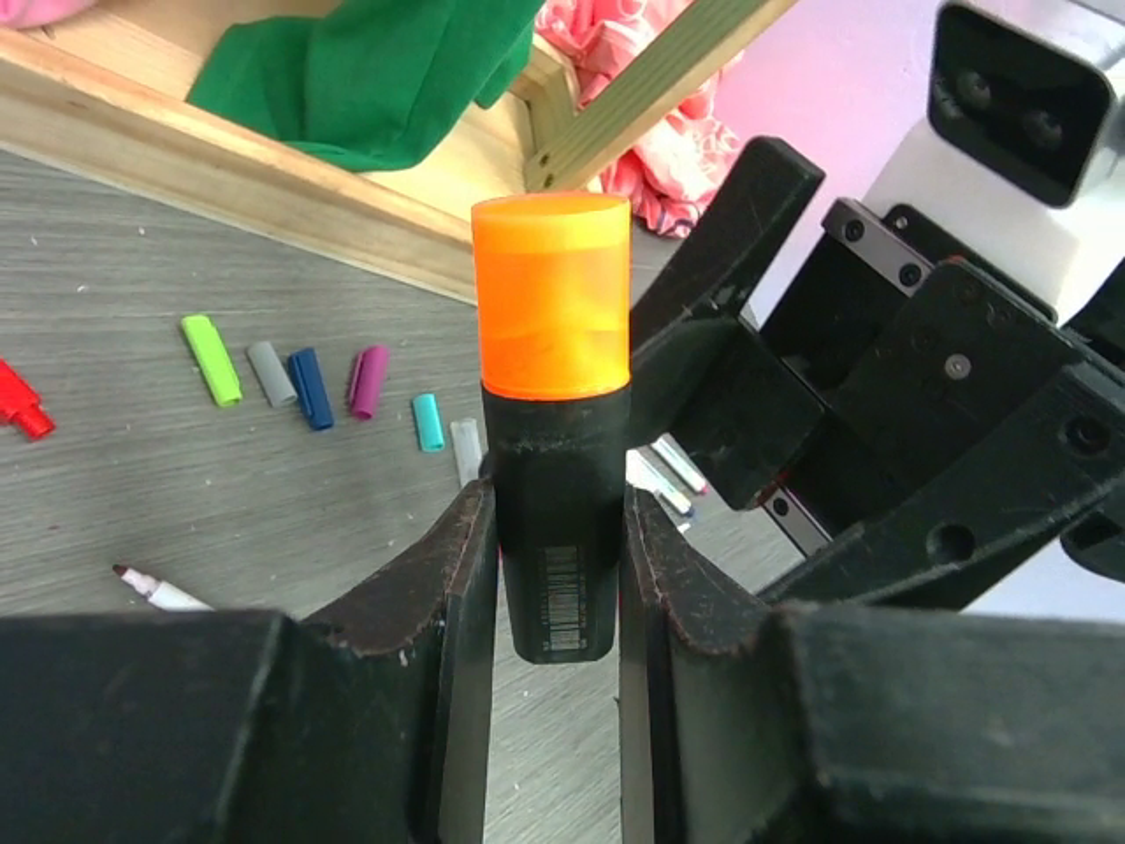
Operator: Estimate the orange-capped highlighter near x=549, y=250's real width, not how big it looks in the image.
Robot: Roughly 2.6 cm.
Operator: distance from camera to the orange-capped highlighter near x=549, y=250?
Robot: Roughly 10.7 cm.
Operator: From this vantage point, how far off is the blue-capped marker near x=303, y=361?
Robot: Roughly 33.4 cm.
Operator: Hey, which is nearer the camera, the red pen cap near x=21, y=412 or the purple cap near x=370, y=373?
Robot: The red pen cap.
